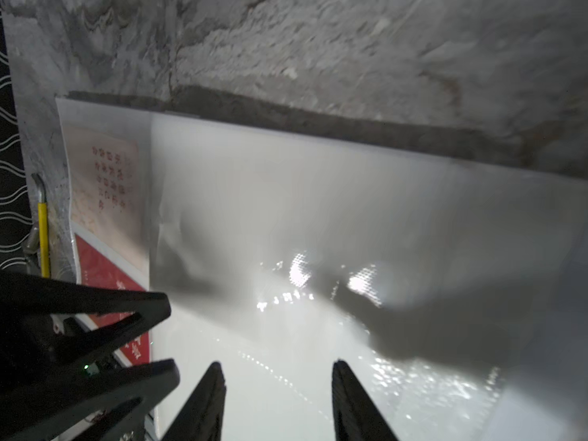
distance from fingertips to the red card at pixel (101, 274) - 24.9 cm.
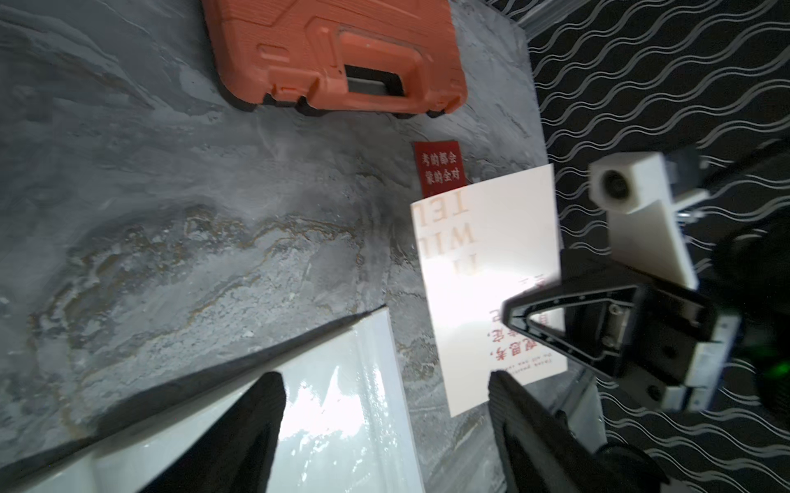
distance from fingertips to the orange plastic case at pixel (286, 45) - 21.5 cm.
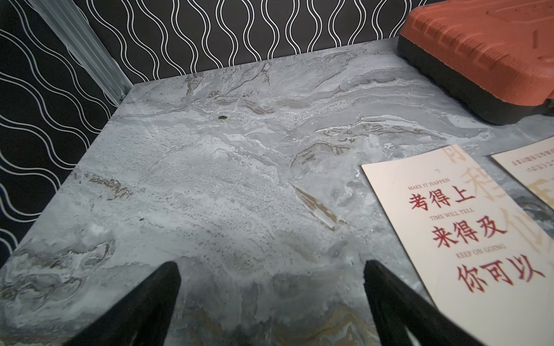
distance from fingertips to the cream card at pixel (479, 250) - 14.9 cm.
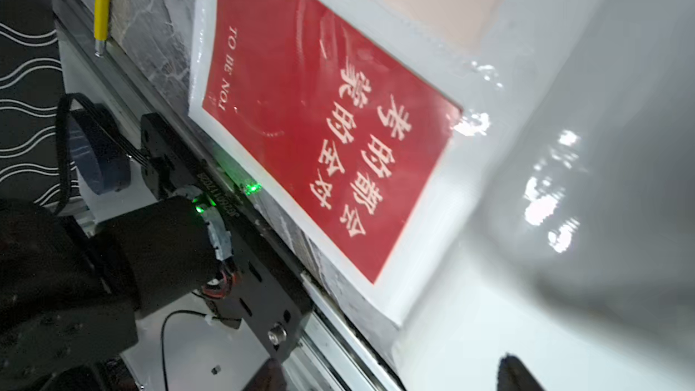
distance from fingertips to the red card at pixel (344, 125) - 9.4 cm.
